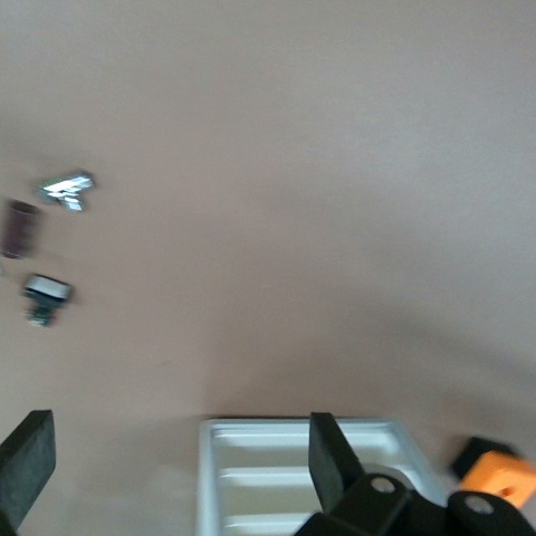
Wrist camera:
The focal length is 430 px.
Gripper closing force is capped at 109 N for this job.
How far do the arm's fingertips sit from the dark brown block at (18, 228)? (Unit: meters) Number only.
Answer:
0.400
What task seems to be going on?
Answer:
Probably sorting small parts into a tray
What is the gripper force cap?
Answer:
109 N
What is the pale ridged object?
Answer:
It looks like a shallow tray or bin with a raised rim.
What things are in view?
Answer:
Pale tray, shiny metallic piece, dark cylinder-like piece, small black part, orange and black block, gripper fingers
